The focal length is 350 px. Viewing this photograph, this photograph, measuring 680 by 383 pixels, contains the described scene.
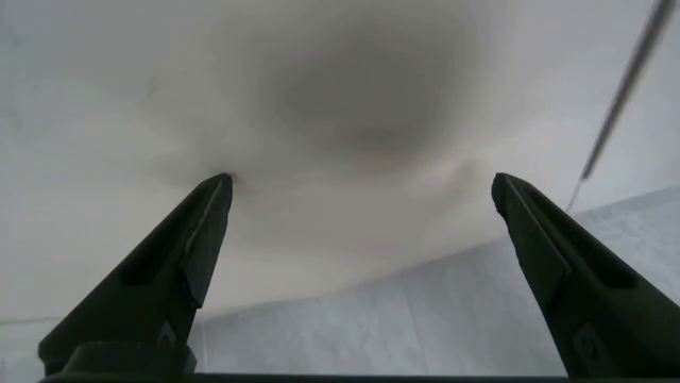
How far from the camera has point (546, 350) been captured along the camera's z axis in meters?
0.51

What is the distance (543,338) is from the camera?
52.0 centimetres

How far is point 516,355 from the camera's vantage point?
0.53m

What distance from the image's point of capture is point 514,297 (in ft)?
1.81

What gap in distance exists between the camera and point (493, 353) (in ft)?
1.81

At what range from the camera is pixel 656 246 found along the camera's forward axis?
0.47 meters

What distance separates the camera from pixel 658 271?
46.5cm
